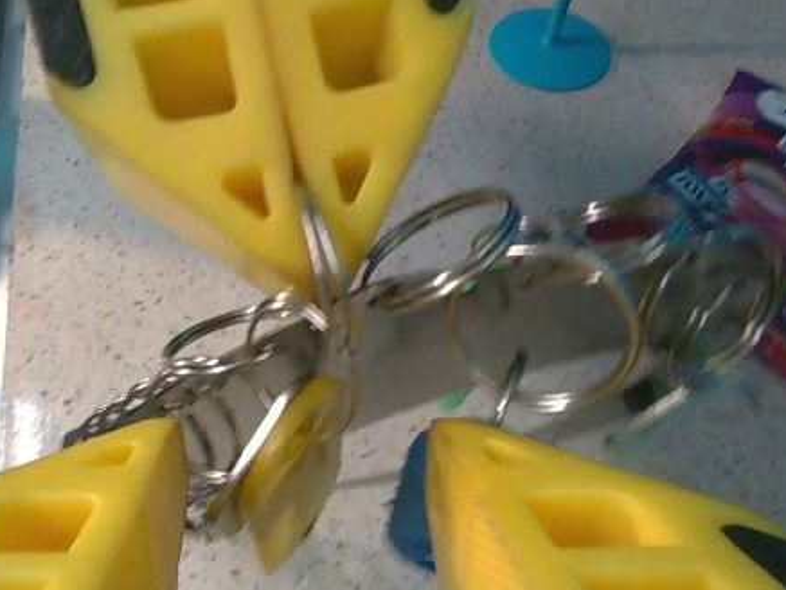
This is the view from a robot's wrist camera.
If I poke the snack packet located at (x=774, y=164) on its right side, will it slide toward the centre of the photo?

yes

Seen from the wrist camera, if the arm fetches the snack packet located at (x=774, y=164) and brings it back to the gripper's starting point, is the trip out a move to the left?

no

